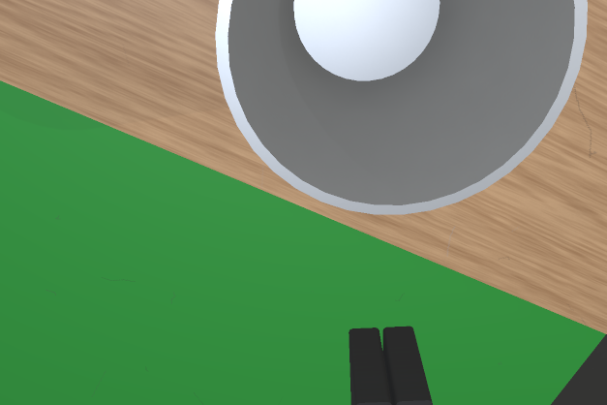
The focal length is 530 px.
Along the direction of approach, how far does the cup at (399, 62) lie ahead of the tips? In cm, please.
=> 13.0 centimeters along the approach axis.
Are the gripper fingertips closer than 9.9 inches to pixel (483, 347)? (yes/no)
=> Yes
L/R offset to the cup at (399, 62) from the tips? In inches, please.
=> 0.8 inches right, roughly.
